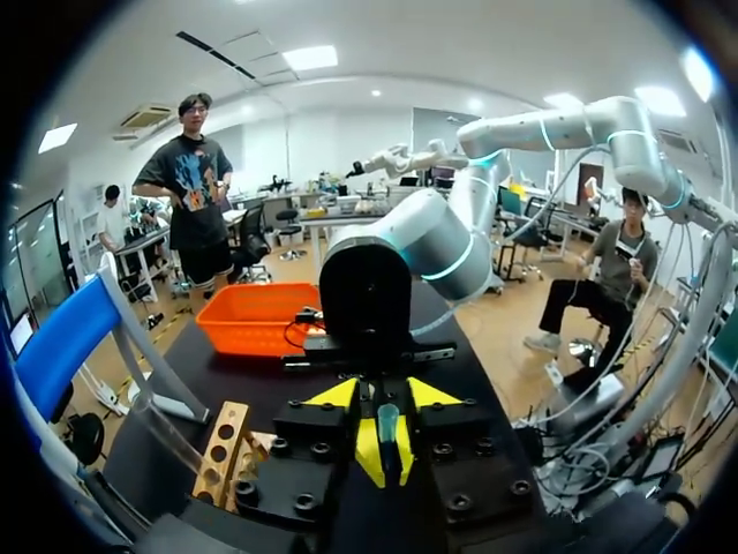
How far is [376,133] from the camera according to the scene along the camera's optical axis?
421.6cm

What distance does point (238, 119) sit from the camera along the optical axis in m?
3.44

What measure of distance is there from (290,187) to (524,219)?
4.09m

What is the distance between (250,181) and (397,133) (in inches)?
129.15

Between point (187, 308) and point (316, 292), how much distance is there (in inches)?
93.63

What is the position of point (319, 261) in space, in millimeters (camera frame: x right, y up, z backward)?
(-470, 214, -1859)

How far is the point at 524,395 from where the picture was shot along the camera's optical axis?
1.14m

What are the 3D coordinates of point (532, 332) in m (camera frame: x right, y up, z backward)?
(1.188, -0.345, -1.639)

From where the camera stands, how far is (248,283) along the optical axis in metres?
2.25

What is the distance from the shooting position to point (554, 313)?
1.35 meters

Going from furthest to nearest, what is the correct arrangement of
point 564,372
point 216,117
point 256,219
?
point 216,117 → point 256,219 → point 564,372

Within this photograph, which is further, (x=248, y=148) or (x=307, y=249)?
(x=248, y=148)

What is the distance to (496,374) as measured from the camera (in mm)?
1315

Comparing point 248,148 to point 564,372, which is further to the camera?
point 248,148

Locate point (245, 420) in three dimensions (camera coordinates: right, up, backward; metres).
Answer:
(-0.159, -0.154, -0.225)

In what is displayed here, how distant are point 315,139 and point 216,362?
5.01 m

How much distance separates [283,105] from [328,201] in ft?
9.79

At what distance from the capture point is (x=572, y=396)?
0.70 meters

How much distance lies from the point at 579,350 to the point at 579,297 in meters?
0.48

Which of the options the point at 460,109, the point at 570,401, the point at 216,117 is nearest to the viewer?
the point at 570,401

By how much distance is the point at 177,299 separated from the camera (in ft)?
6.96

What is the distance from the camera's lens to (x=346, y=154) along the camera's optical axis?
4.36 metres

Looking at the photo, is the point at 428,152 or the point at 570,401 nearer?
the point at 570,401
